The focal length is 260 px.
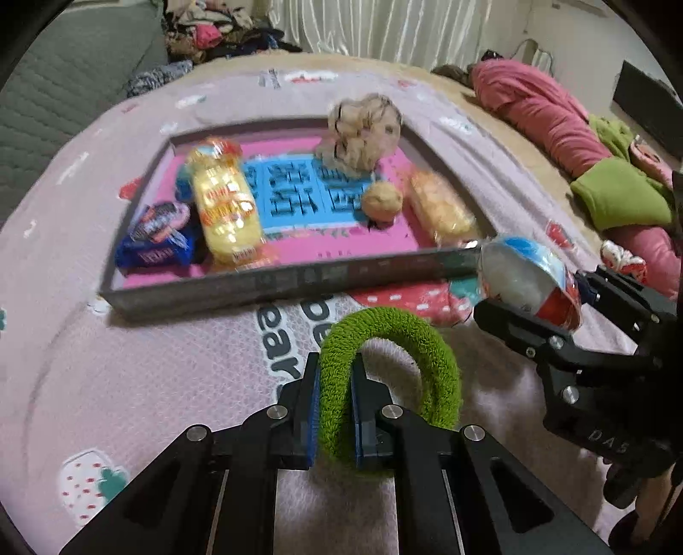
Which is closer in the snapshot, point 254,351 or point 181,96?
point 254,351

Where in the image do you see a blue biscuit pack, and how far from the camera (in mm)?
(155, 241), 153 mm

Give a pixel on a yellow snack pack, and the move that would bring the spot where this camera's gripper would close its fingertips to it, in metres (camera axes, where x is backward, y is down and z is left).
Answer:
[223,204], offset (-0.030, -0.094, 0.077)

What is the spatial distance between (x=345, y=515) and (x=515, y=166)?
0.518m

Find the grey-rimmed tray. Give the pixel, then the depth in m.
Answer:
(277,283), 0.158 m

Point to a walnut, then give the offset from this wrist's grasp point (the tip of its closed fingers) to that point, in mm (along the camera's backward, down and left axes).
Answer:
(381, 201), offset (-66, -106, -35)

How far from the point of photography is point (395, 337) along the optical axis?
123 millimetres

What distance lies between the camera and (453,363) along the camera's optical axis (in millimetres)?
116

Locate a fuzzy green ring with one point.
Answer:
[432,350]

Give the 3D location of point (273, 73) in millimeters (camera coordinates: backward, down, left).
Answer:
(-514, -590, 172)

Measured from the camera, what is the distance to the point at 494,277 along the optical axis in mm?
117

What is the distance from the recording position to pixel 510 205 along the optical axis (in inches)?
10.36

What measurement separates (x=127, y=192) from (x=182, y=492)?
0.310 meters

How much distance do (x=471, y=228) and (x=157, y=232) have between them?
0.239m

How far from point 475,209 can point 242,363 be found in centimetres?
22.5

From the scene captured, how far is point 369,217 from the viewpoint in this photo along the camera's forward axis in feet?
0.713

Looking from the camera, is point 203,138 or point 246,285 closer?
point 246,285

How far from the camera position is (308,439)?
7.2 centimetres

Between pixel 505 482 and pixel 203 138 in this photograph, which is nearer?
pixel 505 482

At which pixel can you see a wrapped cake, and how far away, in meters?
[442,209], 0.192 meters

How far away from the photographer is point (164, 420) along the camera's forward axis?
0.373 ft

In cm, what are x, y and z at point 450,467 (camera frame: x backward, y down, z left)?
(-6.3, 5.5, -3.5)

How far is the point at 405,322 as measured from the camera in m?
0.123
